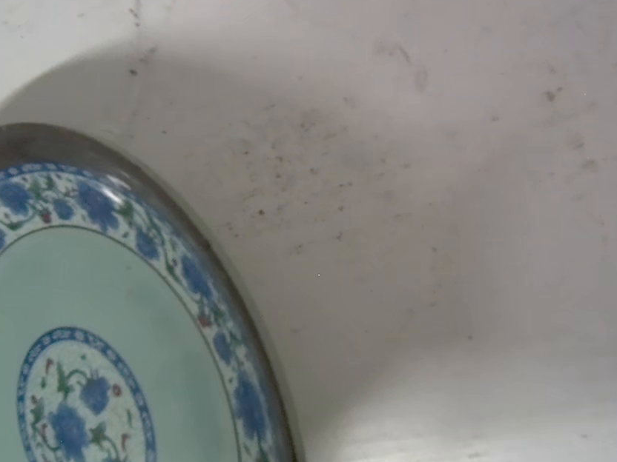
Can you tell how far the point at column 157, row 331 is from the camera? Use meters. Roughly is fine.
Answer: around 0.13 m
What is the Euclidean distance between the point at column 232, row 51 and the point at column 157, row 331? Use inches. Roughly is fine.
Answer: around 3 in
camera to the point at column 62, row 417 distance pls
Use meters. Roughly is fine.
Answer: around 0.14 m
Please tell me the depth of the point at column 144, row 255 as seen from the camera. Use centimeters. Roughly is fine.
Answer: around 12 cm
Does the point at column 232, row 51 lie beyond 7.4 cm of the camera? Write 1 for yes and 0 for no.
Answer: 1
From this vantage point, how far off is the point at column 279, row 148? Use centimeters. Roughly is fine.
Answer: around 13 cm
